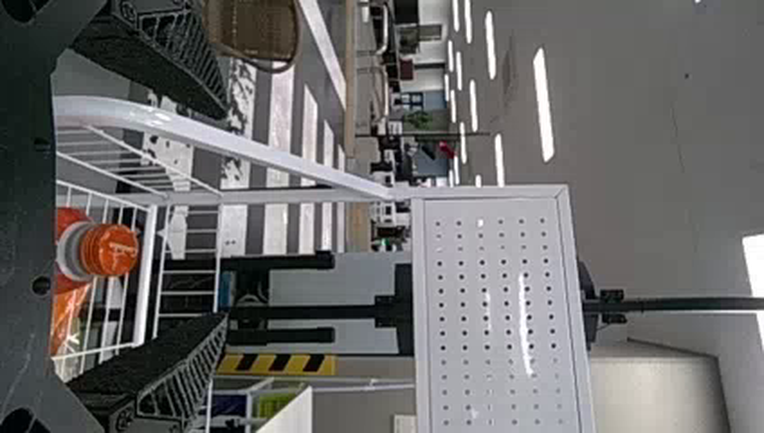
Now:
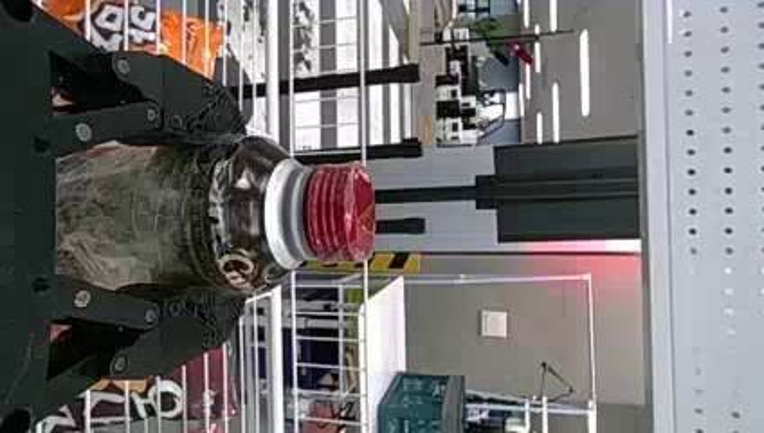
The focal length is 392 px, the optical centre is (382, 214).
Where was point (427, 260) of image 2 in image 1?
[342, 362]
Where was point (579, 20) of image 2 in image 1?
[493, 126]
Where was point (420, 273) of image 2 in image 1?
[334, 376]
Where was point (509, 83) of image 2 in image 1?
[439, 170]
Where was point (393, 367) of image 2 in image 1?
out of view
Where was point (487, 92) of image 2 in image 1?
[419, 178]
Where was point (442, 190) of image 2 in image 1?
[345, 308]
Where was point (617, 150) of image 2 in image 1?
hidden
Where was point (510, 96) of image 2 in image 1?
[441, 181]
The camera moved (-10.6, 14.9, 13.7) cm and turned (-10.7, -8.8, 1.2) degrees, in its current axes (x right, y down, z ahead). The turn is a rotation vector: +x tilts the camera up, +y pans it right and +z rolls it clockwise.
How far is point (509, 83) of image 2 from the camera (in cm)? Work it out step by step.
Same point in image 1: (439, 170)
Lens distortion: small
With the camera's turn undone = (439, 170) rotated by (10.7, 8.8, -1.2) degrees = (504, 88)
Parallax in x = 504 - 509 = -5 px, too small to triangulate
Depth: about 891.1 cm
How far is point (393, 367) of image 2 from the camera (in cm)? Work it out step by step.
Same point in image 1: out of view, so can't triangulate
Depth: about 141.3 cm
